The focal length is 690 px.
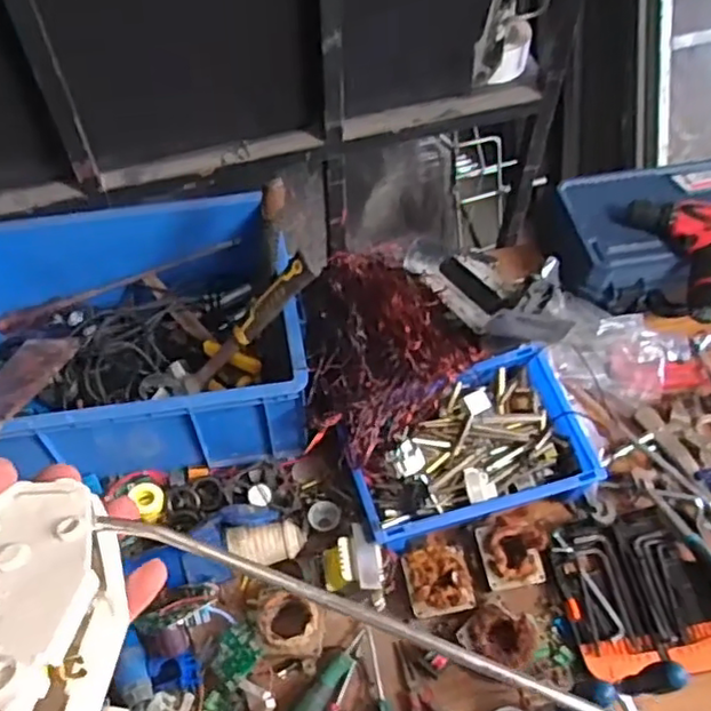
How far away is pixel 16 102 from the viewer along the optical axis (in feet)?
3.12

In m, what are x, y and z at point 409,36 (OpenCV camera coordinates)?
(0.080, -0.460, 1.092)

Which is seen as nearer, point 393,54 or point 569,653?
point 569,653

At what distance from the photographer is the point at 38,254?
42.90 inches

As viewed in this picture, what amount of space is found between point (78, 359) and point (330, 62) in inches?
21.62

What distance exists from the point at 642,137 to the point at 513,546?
1391mm

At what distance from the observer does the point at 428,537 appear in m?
0.92

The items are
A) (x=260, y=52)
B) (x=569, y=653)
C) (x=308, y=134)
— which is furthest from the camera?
(x=308, y=134)

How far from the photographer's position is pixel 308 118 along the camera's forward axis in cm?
110.3

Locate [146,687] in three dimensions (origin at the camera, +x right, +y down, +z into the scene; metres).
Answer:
(-0.244, 0.390, 0.762)

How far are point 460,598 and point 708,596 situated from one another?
33.2 cm

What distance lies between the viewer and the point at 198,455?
36.91 inches

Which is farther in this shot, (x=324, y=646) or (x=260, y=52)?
(x=260, y=52)

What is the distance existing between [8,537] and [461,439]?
728 millimetres

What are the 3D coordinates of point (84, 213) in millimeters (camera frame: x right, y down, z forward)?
(-414, -209, 1092)

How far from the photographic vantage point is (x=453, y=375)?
948 millimetres

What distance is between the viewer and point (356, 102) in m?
1.14

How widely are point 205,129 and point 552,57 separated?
0.56 m

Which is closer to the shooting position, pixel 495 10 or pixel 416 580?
pixel 416 580

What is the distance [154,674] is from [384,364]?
1.577 feet

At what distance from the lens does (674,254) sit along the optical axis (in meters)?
1.11

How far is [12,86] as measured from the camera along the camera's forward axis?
36.82 inches

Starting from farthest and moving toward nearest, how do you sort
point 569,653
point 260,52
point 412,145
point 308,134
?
1. point 412,145
2. point 308,134
3. point 260,52
4. point 569,653
